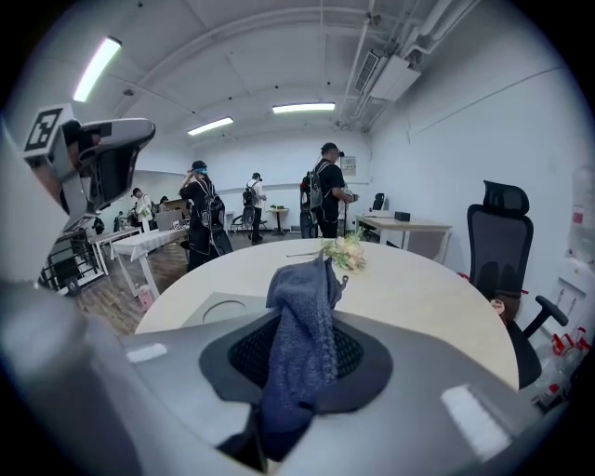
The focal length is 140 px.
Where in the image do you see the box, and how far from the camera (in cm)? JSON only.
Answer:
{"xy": [218, 310], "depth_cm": 22.4}

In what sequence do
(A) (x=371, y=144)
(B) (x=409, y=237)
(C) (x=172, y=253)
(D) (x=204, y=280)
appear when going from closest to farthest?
1. (D) (x=204, y=280)
2. (B) (x=409, y=237)
3. (C) (x=172, y=253)
4. (A) (x=371, y=144)

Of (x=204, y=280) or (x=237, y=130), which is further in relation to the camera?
(x=237, y=130)

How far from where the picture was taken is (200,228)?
149.0 cm

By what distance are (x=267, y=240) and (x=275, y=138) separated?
3.112 m

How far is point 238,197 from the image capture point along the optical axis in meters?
4.392

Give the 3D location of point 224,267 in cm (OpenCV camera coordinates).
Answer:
(-29.7, 12.1, 52.5)

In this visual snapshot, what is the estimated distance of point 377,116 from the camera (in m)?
2.597

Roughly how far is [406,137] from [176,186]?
650.5cm

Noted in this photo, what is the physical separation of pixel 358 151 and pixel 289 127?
2158mm

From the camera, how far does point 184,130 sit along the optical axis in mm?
2712

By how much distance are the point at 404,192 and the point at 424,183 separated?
0.569 meters

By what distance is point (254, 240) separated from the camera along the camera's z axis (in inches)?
142.97

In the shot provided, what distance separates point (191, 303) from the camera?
1.003 feet

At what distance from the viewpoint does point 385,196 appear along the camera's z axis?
3.068 meters

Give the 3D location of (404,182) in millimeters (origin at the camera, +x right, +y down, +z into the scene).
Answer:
(2082, -1068, 2239)

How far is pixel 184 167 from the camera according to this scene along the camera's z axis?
11.754 ft

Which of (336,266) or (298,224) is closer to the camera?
(336,266)

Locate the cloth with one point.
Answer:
[302, 321]
